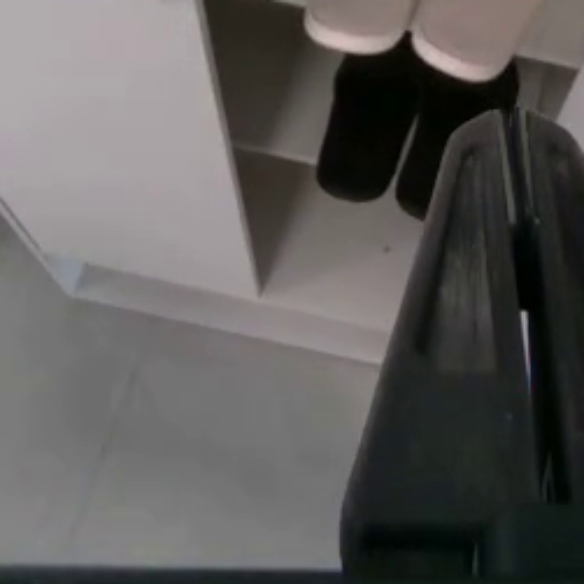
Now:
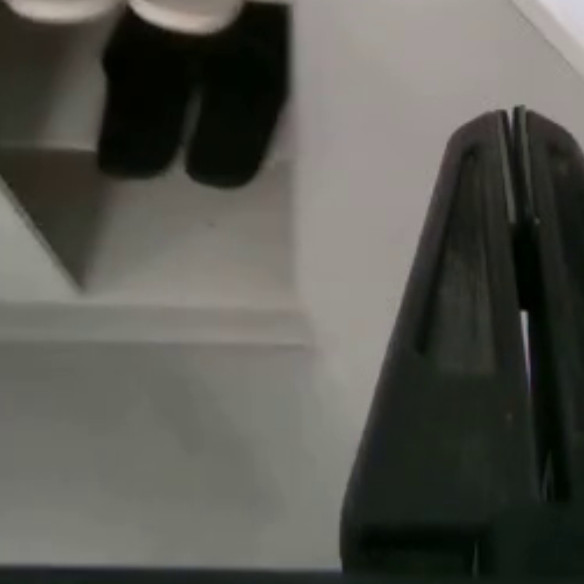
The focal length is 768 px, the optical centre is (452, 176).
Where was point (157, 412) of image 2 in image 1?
[302, 419]
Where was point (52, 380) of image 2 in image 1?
[212, 368]
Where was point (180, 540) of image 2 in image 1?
[306, 551]
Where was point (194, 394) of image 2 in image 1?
[339, 408]
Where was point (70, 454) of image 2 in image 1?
[218, 443]
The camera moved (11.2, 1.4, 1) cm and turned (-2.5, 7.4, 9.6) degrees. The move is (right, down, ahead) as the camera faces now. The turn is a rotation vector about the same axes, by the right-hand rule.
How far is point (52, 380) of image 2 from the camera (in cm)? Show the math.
Same point in image 1: (212, 368)
Lens distortion: small
Corrected for the turn = (212, 368) rotated by (2.5, -7.4, -9.6) degrees = (137, 388)
Parallax in x = 137 - 52 = 85 px
Pixels from centre = 137 - 452 = -315 px
Depth = (focal length · move right - pixels from centre · move ahead) / parallax = (768 · 11.2 - (-315) · 1) / 85 = (8601.6 - (-315)) / 85 = 8916.6 / 85 = 104.9 cm
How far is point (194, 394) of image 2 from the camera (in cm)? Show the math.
Same point in image 1: (339, 408)
Lens distortion: small
Corrected for the turn = (339, 408) rotated by (2.5, -7.4, -9.6) degrees = (276, 401)
Parallax in x = 276 - 194 = 82 px
Pixels from centre = 276 - 452 = -176 px
Depth = (focal length · move right - pixels from centre · move ahead) / parallax = (768 · 11.2 - (-176) · 1) / 82 = (8601.6 - (-176)) / 82 = 8777.6 / 82 = 107.0 cm
